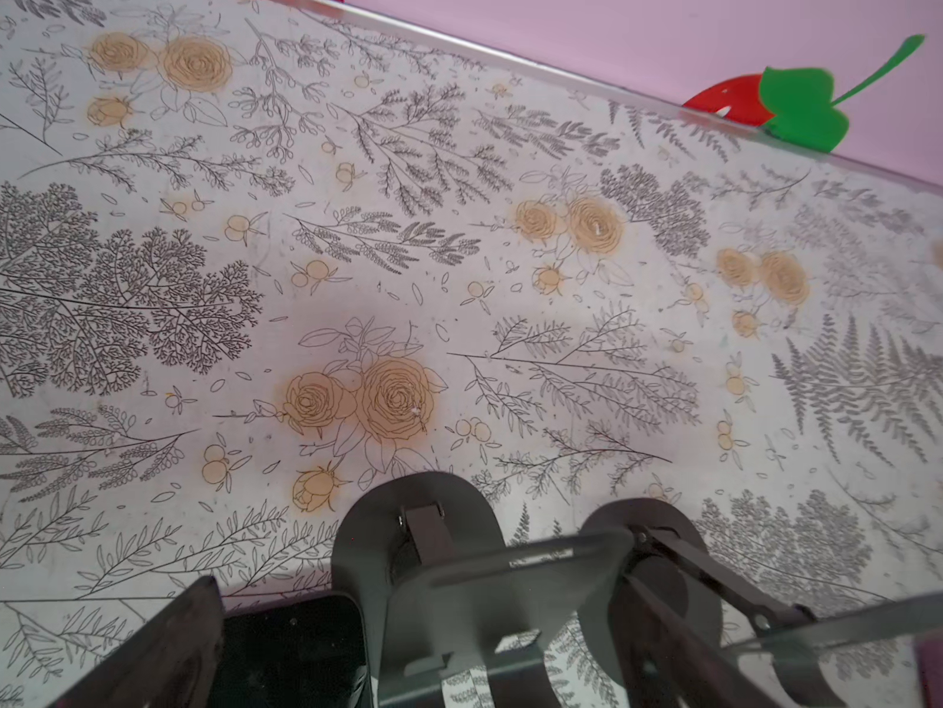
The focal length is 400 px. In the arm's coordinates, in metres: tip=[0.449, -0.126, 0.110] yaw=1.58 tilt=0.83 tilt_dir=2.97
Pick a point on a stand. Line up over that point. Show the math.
Stand: at (364, 552)
Spot straight below the gripper: (374, 564)
Gap right in the image ≈ -0.005 m
Gap up in the image ≈ 0.005 m
Image right, in the arm's axes = (cos(yaw), sin(yaw)) = (cos(1.58), sin(1.58)) = (-0.009, 1.000)
Image up, in the arm's axes = (-sin(yaw), cos(yaw)) = (-1.000, -0.009)
Move = gap right · image right + gap up · image up = -0.005 · (-0.009, 1.000) + 0.005 · (-1.000, -0.009) = (-0.005, -0.005) m
Goal = tip + move = (0.449, -0.126) + (-0.005, -0.005) = (0.444, -0.131) m
Distance to move = √((-0.005)² + (-0.005)²) = 0.007 m
Lined up before moving (within 0.02 m)? 0.007 < 0.02, so yes
